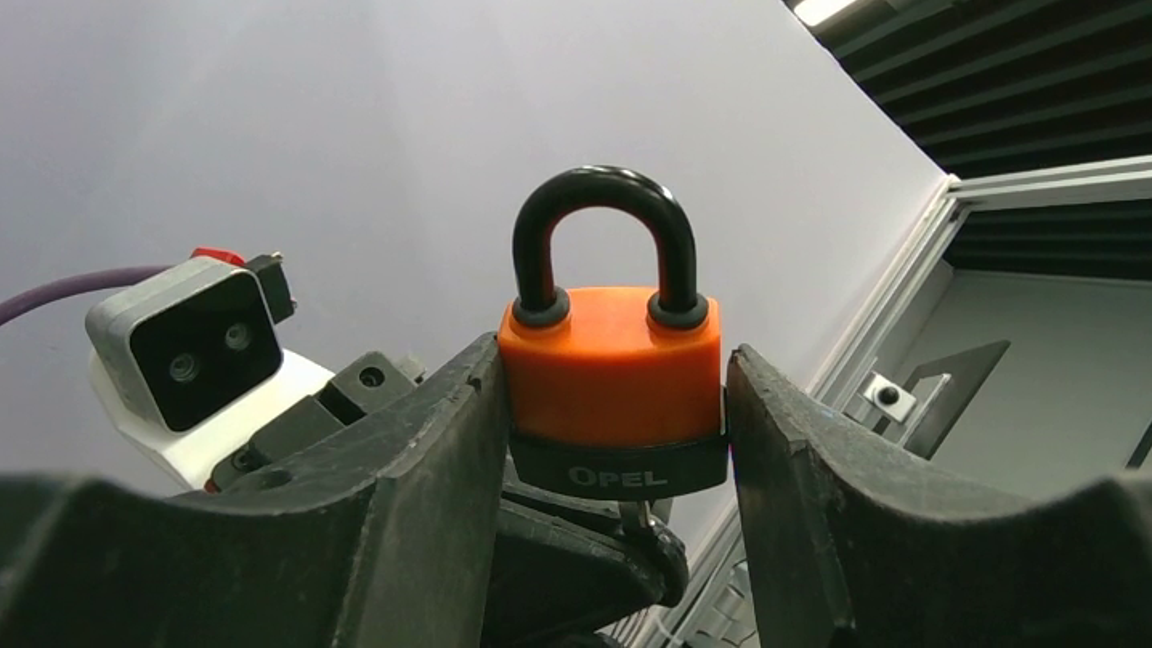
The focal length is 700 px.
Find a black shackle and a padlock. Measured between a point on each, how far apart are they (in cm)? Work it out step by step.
Black shackle: pixel (588, 186), depth ≈ 11.0 cm
Padlock: pixel (610, 350), depth ≈ 12.2 cm
Offset across the image ≈ 2.7 cm
Depth offset = 12.2 - 11.0 = 1.2 cm
Distance = sqrt(offset across the image^2 + depth offset^2) = sqrt(2.7^2 + 1.2^2) = 3.0 cm
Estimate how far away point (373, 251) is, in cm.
76.1
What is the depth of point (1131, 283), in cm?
301.1
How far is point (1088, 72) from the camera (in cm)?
238.2
